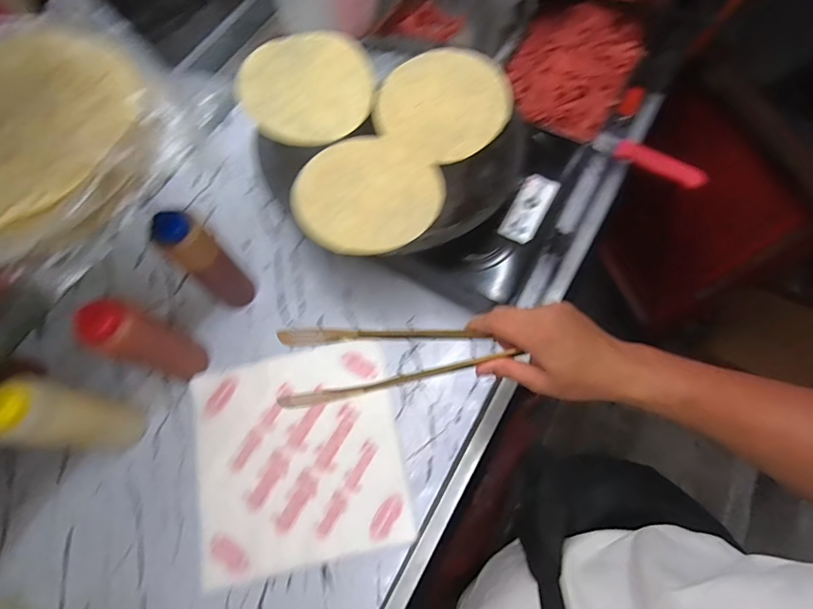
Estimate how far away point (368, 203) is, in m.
0.519
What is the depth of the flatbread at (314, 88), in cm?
57.7
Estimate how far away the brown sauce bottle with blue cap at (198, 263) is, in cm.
54.6
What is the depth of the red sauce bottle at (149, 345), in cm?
50.6
